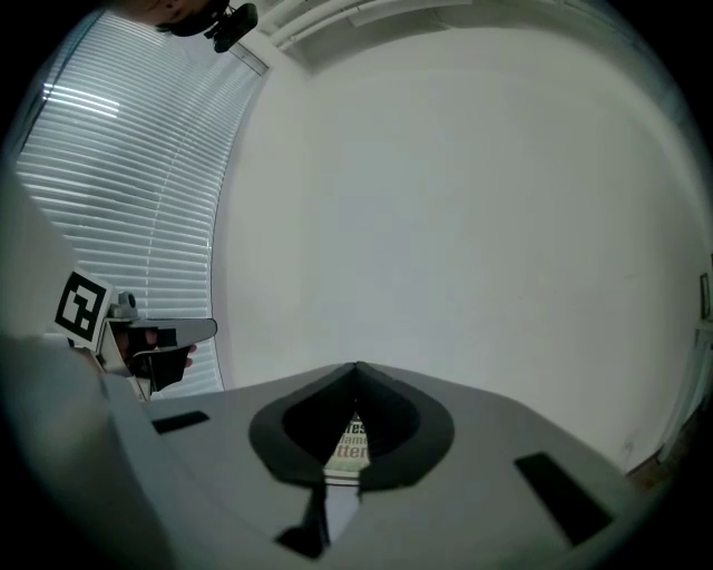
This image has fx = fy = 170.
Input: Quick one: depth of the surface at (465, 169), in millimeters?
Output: Approx. 367 millimeters
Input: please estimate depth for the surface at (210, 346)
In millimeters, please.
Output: Approx. 328 millimeters
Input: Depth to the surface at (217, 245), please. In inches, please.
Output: Approx. 14 inches
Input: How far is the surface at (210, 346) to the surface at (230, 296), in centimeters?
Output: Approx. 14 centimeters
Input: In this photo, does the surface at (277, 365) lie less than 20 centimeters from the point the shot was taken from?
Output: No
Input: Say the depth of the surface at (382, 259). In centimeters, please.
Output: Approx. 47 centimeters
